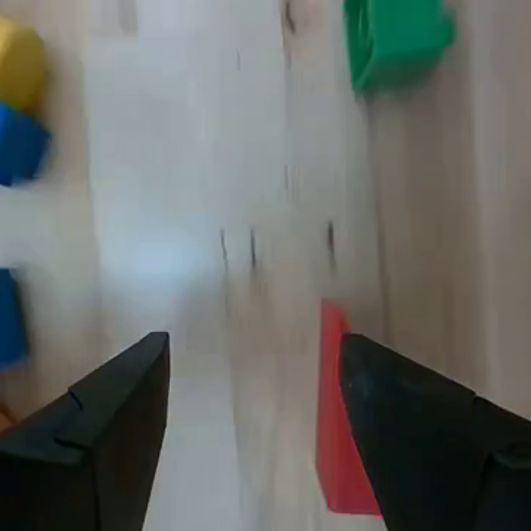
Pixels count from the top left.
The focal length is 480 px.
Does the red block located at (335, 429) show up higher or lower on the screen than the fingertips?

lower

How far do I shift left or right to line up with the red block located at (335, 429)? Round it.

right: 3 cm

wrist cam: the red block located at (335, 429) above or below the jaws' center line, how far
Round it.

down: 4 cm

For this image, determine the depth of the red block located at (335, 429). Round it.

around 14 cm

